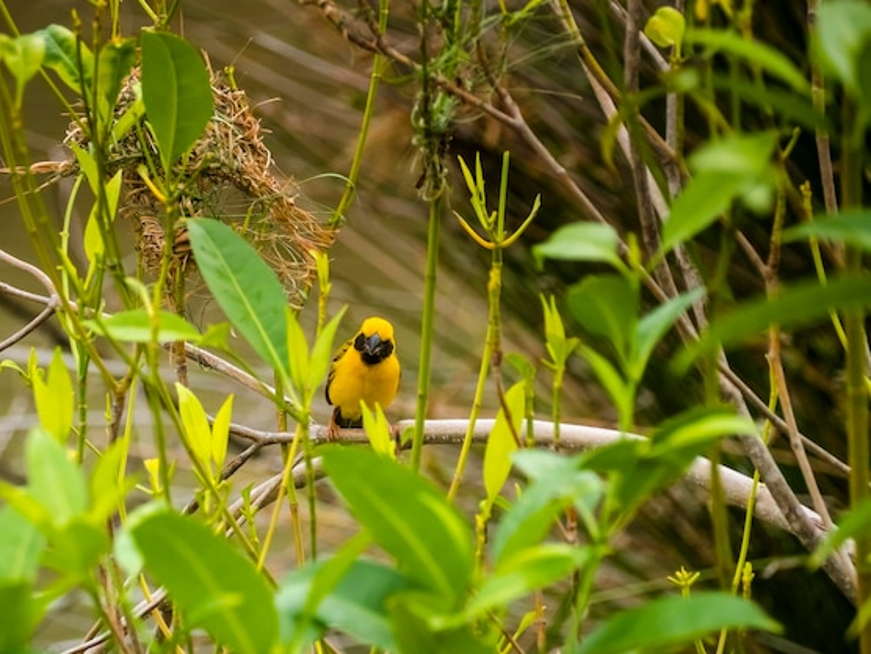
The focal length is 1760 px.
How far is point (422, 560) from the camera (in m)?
1.032
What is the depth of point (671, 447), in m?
1.023
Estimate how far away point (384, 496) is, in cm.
102.5
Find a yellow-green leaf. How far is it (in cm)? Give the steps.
Position in the image: (503, 441)
Opposite edges: (487, 502), (520, 381)
Span in the image = sqrt((520 - 487)**2 + (502 - 381)**2) = 125 px
Real span ~ 9.6 cm
Depth = focal length * real span / span in the image = 1760 * 9.6 / 125 = 135.2 cm
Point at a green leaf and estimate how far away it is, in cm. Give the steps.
Position in the image: (243, 289)
Opposite edges: (201, 218), (290, 378)
Span in the image = sqrt((290 - 201)**2 + (378 - 218)**2) = 183 px
Real span ~ 12.9 cm
Depth = focal length * real span / span in the image = 1760 * 12.9 / 183 = 124.1 cm
